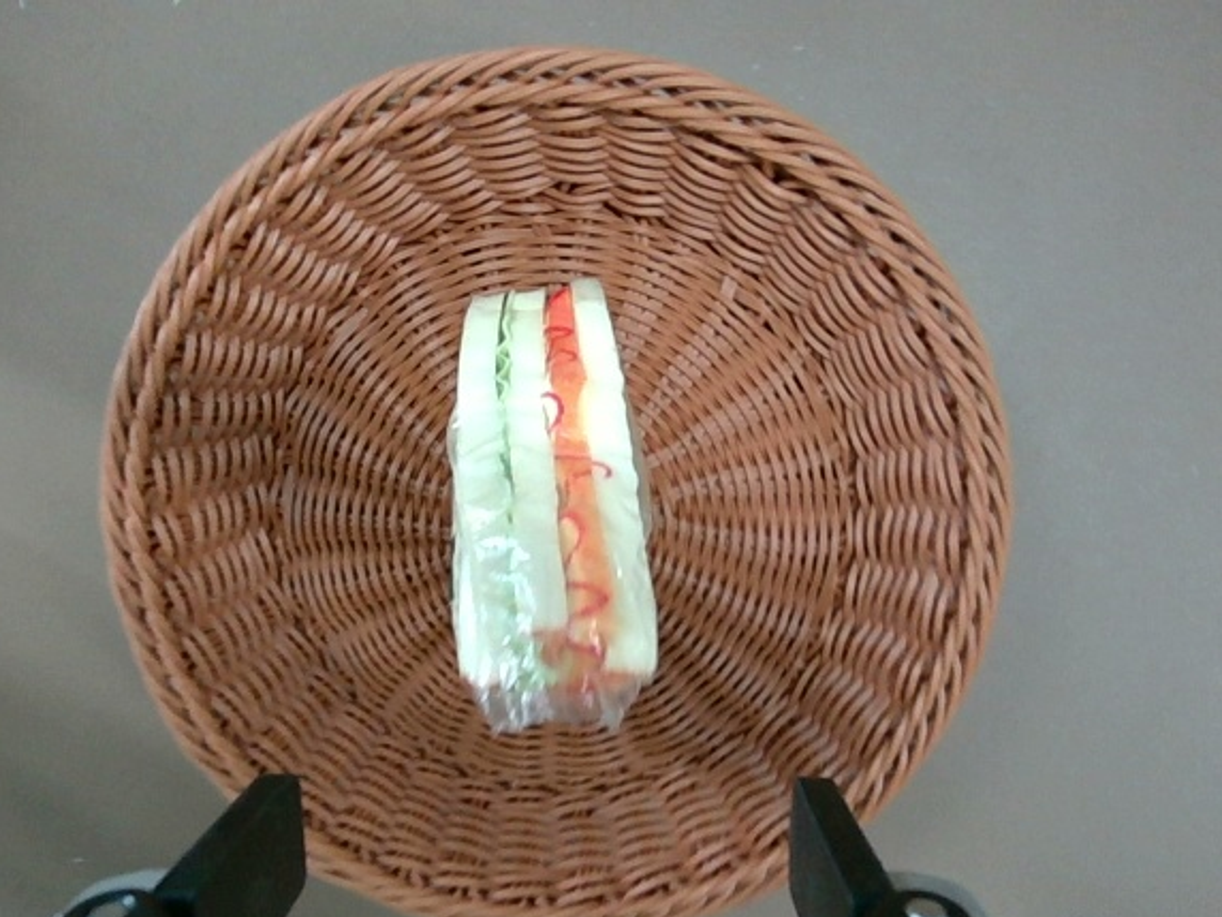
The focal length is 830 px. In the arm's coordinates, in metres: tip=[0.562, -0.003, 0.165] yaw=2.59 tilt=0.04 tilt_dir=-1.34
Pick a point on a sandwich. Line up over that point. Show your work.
Sandwich: pixel (547, 514)
Spot straight below the gripper: (569, 712)
Offset right in the image ≈ -0.006 m
Offset up in the image ≈ 0.047 m
Image right, in the arm's axes = (cos(yaw), sin(yaw)) = (cos(2.59), sin(2.59)) = (-0.852, 0.524)
Image up, in the arm's axes = (-sin(yaw), cos(yaw)) = (-0.524, -0.852)
Move = offset right × image right + offset up × image up = -0.006 × (-0.852, 0.524) + 0.047 × (-0.524, -0.852) = (-0.020, -0.043) m
New position = tip + move = (0.562, -0.003) + (-0.020, -0.043) = (0.542, -0.046) m
Distance to move = √((-0.020)² + (-0.043)²) = 0.047 m
Lined up before moving (within 0.02 m)? 0.047 ≥ 0.02, so no
